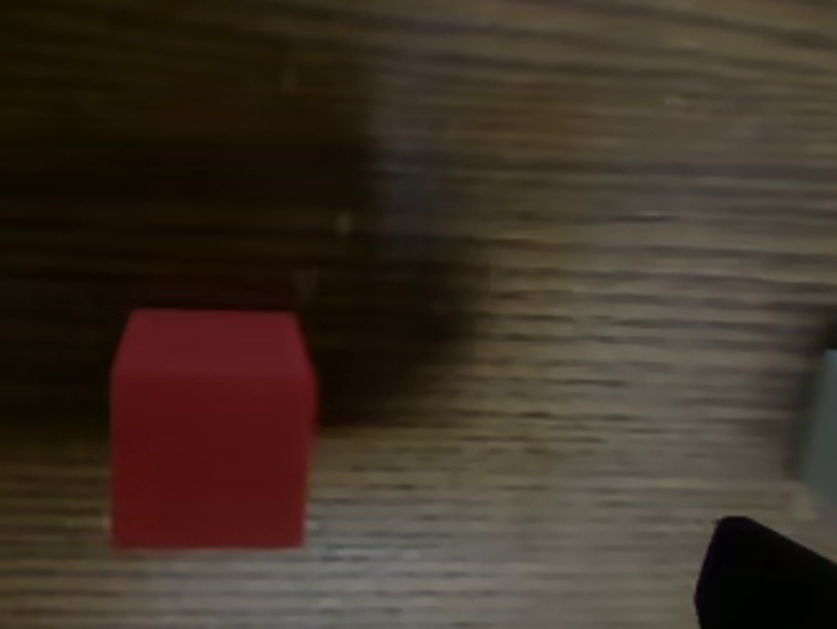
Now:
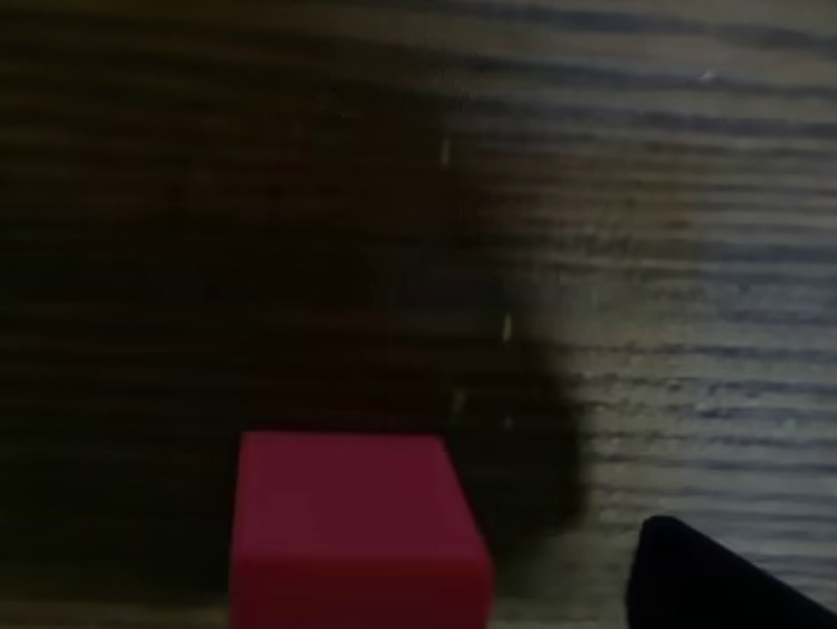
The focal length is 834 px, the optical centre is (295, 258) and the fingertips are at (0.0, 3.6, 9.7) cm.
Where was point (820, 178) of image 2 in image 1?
[574, 106]
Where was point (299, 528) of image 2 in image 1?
[168, 360]
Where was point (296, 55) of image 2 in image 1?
[167, 2]
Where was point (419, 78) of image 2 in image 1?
[262, 22]
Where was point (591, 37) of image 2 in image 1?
out of view
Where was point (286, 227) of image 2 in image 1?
[162, 138]
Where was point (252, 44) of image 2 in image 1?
out of view
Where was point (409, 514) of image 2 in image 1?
[256, 353]
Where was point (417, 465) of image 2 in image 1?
[270, 330]
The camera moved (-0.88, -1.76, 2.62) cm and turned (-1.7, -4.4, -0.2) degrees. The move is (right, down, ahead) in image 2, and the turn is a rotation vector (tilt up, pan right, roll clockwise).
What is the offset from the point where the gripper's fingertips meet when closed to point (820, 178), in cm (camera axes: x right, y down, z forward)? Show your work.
In image 1: (574, 106)
Lens distortion: small
Corrected for the turn = (574, 106) rotated by (1.7, 4.4, 0.2) degrees = (650, 76)
Shift in x = 650 - 820 = -170 px
Pixels from centre = 650 - 295 = 355 px
Depth = (focal length * move right - pixels from centre * move ahead) / shift = (834 * (-0.88) - 355 * 2.62) / (-170) = (-733.92 - 930.1) / (-170) = -1664.02 / (-170) = 9.8 cm
Right of the camera = (x - centre x) * depth / focal length = (820 - 295) * 9.8 / 834 = 6.2 cm
Down from the camera = (y - centre y) * depth / focal length = (178 - 258) * 9.8 / 834 = -0.9 cm
From the fingertips = (right, down, depth) - fingertips = (6.2, -0.9, 9.8) - (0.0, 3.6, 9.7) = (6.2, -4.5, 0.1) cm
Is that point where the fingertips would close? no
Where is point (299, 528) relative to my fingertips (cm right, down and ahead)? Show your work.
In image 1: (168, 360)
Lens distortion: small
Corrected for the turn = (168, 360) rotated by (1.7, 4.4, 0.2) degrees = (233, 334)
Shift in y = 334 - 528 = -194 px
Pixels from centre = 334 - 258 = 76 px
Depth = (focal length * move down - pixels from centre * move ahead) / shift = (834 * (-1.76) - 76 * 2.62) / (-194) = (-1467.84 - 199.12) / (-194) = -1666.96 / (-194) = 8.6 cm
Right of the camera = (x - centre x) * depth / focal length = (299 - 295) * 8.6 / 834 = 0.0 cm
Down from the camera = (y - centre y) * depth / focal length = (528 - 258) * 8.6 / 834 = 2.8 cm
From the fingertips = (right, down, depth) - fingertips = (0.0, 2.8, 8.6) - (0.0, 3.6, 9.7) = (0.0, -0.8, -1.1) cm
Is that point where the fingertips would close? maybe
